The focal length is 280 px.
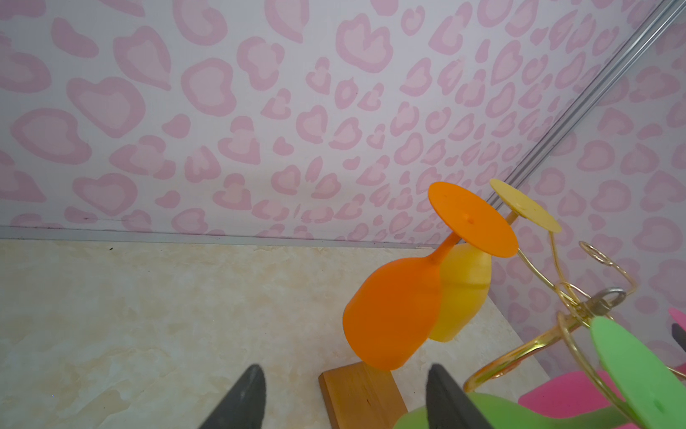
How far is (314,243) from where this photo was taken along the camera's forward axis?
630mm

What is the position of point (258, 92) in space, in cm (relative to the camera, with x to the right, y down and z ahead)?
(-12.3, -16.5, 41.2)

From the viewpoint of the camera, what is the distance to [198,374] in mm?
353

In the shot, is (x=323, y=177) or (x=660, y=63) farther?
(x=660, y=63)

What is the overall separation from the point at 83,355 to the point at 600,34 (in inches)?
39.83

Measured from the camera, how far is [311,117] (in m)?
0.470

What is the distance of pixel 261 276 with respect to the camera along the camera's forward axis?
0.500 meters

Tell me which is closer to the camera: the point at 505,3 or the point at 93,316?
the point at 93,316

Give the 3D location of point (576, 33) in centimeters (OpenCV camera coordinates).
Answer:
(46.9, -33.9, 57.0)

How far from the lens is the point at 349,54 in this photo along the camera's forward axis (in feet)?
1.414

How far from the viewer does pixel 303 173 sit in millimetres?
533

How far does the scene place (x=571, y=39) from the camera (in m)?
0.573

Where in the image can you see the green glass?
(552, 425)

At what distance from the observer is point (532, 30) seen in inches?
20.85

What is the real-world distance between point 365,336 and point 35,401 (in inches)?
13.08

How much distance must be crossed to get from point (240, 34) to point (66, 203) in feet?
1.098

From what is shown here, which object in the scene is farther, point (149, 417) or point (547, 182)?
point (547, 182)

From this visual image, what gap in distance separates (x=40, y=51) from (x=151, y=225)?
0.830 feet
